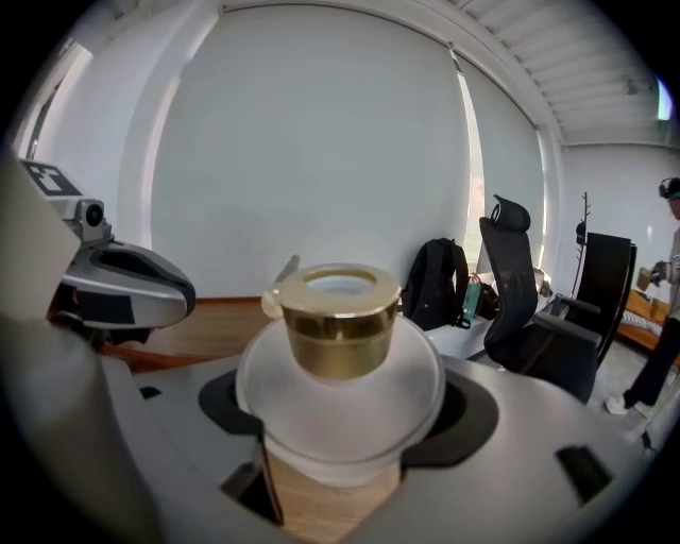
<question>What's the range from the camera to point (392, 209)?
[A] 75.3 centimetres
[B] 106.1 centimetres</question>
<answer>[A] 75.3 centimetres</answer>
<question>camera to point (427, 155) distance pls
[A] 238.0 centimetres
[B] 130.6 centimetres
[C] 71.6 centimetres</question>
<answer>[C] 71.6 centimetres</answer>
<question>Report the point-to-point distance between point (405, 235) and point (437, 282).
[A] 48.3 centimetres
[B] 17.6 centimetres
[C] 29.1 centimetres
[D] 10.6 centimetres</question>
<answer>[C] 29.1 centimetres</answer>
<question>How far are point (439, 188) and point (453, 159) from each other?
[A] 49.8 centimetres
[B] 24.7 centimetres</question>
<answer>[B] 24.7 centimetres</answer>
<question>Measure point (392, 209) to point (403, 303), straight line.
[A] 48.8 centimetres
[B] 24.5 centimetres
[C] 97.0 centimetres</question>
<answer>[A] 48.8 centimetres</answer>
